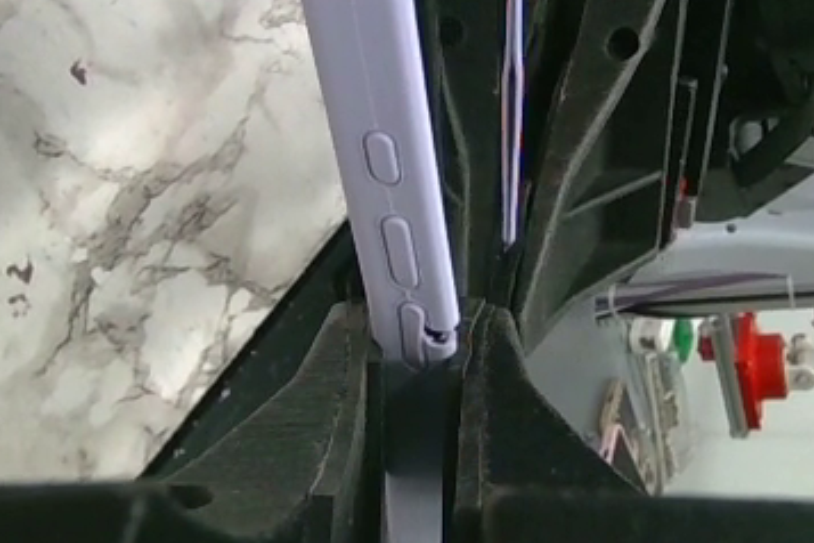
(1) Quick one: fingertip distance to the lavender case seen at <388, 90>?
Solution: 6.3 centimetres
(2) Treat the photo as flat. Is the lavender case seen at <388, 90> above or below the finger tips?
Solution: above
